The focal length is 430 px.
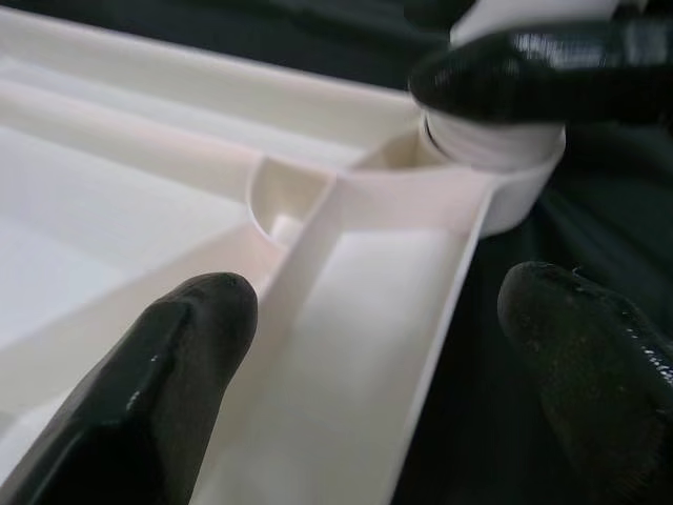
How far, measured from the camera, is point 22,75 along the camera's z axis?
0.250m

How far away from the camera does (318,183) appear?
0.553 ft

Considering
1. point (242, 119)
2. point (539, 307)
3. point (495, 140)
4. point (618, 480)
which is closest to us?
point (618, 480)

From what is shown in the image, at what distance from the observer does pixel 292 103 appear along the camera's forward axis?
0.203 metres

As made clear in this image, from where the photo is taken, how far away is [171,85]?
22.5 centimetres

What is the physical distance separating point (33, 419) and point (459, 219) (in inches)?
6.47

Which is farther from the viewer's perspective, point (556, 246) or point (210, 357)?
point (556, 246)

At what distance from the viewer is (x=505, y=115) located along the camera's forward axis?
0.429 ft

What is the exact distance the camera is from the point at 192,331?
71 mm

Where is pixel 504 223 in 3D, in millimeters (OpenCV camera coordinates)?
(72, -13, 184)

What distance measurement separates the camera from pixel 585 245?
18.5 cm

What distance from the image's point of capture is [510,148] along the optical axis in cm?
15.3

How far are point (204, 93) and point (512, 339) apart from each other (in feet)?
0.631

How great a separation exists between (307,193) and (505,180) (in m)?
0.076

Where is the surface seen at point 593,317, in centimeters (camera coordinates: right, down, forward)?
(4.3, 1.1, 7.1)

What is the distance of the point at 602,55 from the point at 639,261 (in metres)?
0.102

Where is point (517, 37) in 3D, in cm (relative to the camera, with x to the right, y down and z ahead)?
(5.0, -5.9, 11.7)

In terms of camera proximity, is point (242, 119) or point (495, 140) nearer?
point (495, 140)

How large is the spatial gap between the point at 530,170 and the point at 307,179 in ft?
0.283

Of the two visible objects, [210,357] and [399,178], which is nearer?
[210,357]

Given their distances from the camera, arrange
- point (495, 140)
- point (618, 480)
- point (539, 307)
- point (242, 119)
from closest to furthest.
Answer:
point (618, 480)
point (539, 307)
point (495, 140)
point (242, 119)

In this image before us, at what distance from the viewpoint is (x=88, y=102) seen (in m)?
0.217

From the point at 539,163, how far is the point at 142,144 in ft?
0.577
